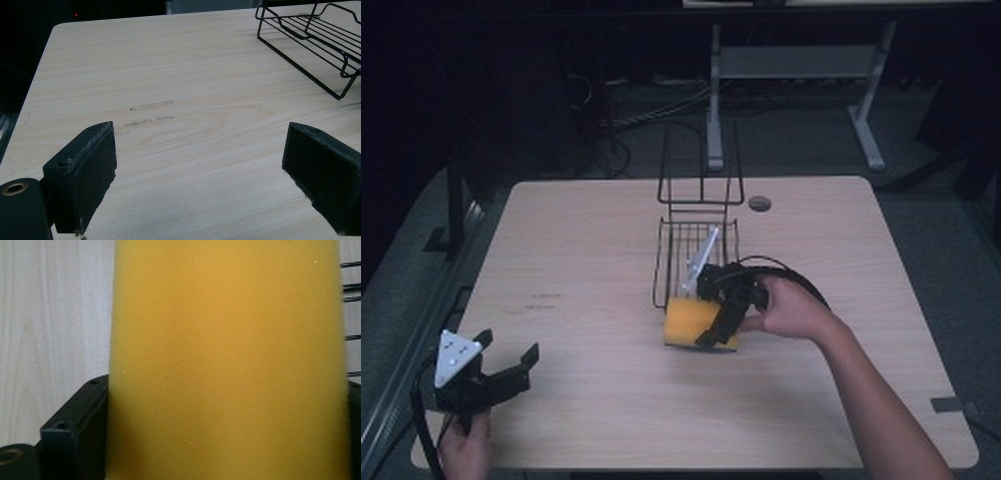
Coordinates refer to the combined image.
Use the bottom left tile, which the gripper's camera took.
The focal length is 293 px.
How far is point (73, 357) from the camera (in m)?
0.180
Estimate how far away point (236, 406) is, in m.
0.078
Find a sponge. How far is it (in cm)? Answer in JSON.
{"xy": [229, 376], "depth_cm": 7.9}
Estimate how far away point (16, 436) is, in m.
0.177
